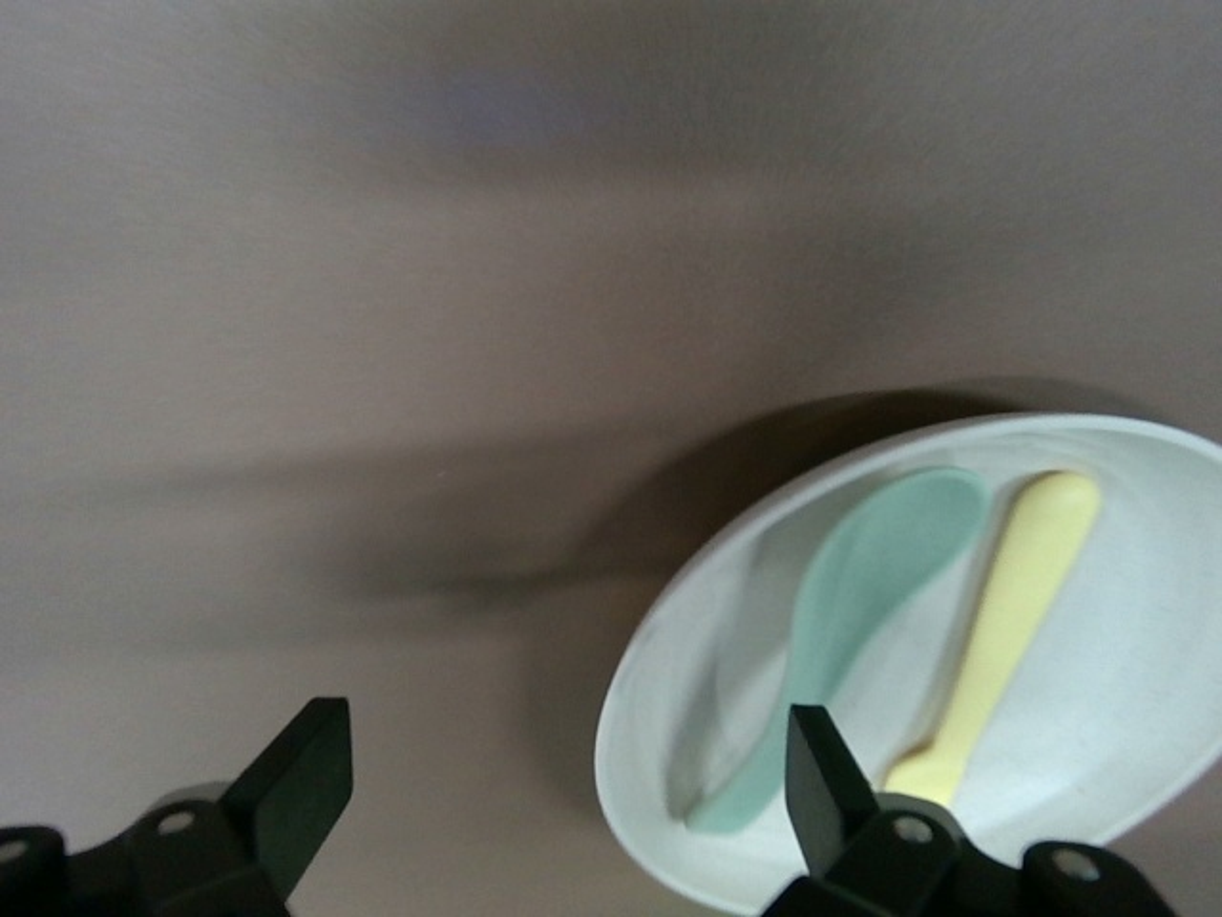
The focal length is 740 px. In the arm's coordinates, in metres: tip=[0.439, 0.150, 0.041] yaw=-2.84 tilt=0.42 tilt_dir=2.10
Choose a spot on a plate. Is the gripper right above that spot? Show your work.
Plate: at (1125, 755)
Going straight down, the gripper lands at: (561, 604)
Gap right in the picture ~ 0.187 m
Gap up in the picture ~ -0.075 m
Picture right, in the arm's axes = (cos(yaw), sin(yaw)) = (cos(-2.84), sin(-2.84)) = (-0.955, -0.297)
Picture up, in the arm's axes = (-sin(yaw), cos(yaw)) = (0.297, -0.955)
Move = gap right * picture right + gap up * picture up = 0.187 * (-0.955, -0.297) + (-0.075) * (0.297, -0.955) = (-0.201, 0.016) m
Target = tip + move = (0.439, 0.150) + (-0.201, 0.016) = (0.238, 0.166) m
Distance to move = sqrt((-0.201)**2 + 0.016**2) = 0.202 m
Lined up (within 0.02 m)? 0.202 >= 0.02, so no
